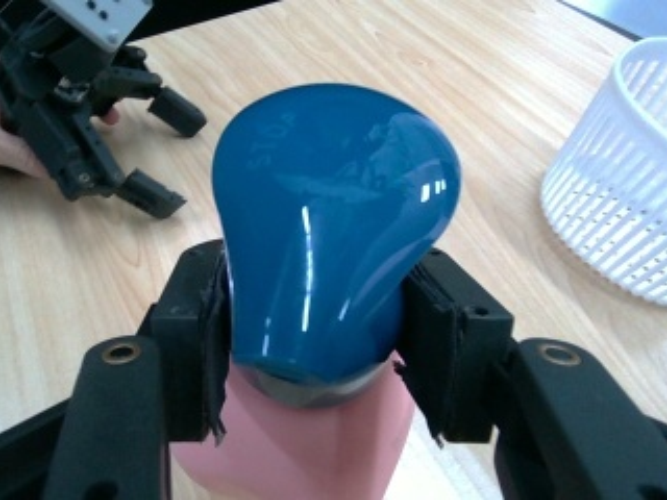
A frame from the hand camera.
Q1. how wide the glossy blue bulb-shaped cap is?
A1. 3.6 cm

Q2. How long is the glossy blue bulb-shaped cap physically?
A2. 5.4 cm

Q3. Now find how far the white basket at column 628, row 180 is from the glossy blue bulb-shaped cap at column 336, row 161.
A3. 23.4 cm

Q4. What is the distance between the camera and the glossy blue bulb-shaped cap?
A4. 7.6 cm

